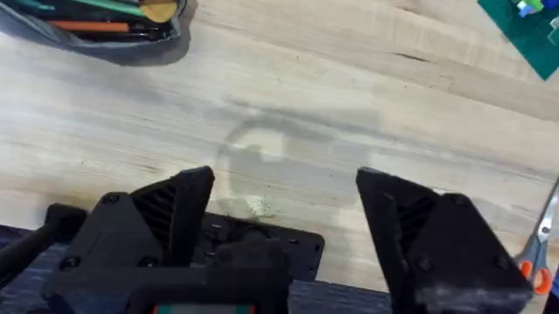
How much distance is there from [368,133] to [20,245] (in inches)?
16.83

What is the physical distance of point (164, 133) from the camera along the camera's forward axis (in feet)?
1.382

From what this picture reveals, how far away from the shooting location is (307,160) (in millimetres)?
448

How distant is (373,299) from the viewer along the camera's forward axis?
3.636 ft

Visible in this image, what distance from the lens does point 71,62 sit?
0.398 metres

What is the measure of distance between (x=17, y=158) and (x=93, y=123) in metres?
0.104

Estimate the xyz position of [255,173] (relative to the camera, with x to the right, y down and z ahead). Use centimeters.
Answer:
(-3.8, 2.9, 44.2)

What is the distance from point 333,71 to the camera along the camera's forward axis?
0.437 meters

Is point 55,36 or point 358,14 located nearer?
point 55,36

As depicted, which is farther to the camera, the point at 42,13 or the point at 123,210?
the point at 42,13

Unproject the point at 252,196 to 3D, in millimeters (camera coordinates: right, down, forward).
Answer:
(-42, 62, 445)

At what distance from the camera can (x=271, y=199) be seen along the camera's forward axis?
449 mm

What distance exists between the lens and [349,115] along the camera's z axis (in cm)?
44.7

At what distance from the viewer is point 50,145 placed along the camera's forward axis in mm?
407

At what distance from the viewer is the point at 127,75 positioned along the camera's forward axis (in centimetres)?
40.7

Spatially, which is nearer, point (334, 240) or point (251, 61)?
point (251, 61)

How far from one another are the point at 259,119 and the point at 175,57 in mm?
134

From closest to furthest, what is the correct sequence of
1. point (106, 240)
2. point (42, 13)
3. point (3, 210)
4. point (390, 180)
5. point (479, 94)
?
1. point (106, 240)
2. point (390, 180)
3. point (42, 13)
4. point (3, 210)
5. point (479, 94)

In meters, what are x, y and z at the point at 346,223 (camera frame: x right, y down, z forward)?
(0.092, 0.104, 0.467)

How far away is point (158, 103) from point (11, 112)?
0.582 feet

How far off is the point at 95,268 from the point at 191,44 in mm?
359

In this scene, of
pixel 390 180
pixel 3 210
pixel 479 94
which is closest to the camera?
pixel 390 180

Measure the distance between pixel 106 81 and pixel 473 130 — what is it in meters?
0.514
